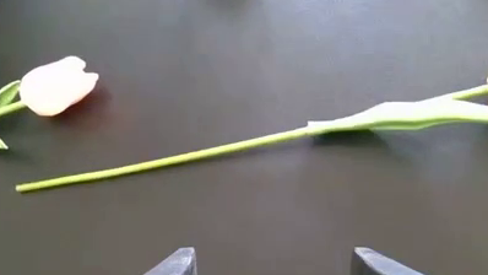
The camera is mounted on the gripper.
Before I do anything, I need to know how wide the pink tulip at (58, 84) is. ~3.0 centimetres.
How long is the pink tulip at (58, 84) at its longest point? ~4.7 centimetres.
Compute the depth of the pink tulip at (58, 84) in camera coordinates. ~25.7 centimetres.
